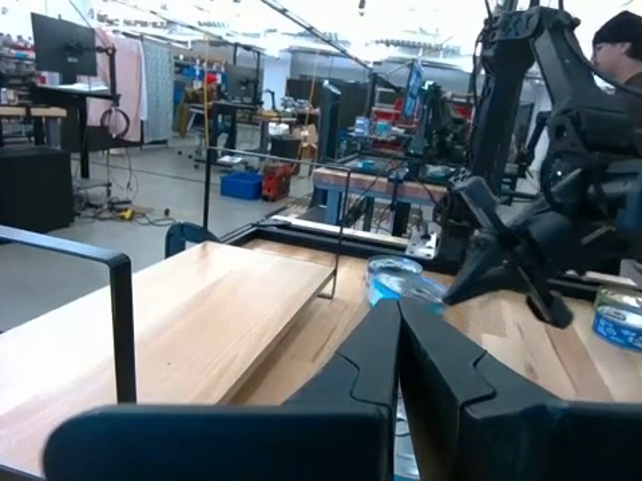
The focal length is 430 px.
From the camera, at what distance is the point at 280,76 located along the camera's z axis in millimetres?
4058

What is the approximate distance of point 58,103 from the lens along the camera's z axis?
3645mm

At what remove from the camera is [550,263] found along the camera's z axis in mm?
390

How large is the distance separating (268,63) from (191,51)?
790 mm

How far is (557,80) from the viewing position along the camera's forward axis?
1.536 ft

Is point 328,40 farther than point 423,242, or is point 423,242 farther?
point 328,40

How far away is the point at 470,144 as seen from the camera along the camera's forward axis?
684mm

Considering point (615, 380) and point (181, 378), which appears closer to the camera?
point (181, 378)

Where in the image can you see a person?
[626,39]

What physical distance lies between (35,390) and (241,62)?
14.056 ft

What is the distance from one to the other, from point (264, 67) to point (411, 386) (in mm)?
4369

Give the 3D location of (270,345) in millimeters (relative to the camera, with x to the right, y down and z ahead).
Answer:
(-45, 96, 399)

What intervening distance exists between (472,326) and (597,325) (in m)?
0.179

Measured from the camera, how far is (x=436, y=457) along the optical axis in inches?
2.77

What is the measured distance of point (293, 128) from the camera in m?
4.037

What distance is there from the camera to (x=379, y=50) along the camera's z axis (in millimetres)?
3530

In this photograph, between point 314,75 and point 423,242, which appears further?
point 314,75

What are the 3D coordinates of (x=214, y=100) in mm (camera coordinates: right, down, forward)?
(-992, -1321, 4211)
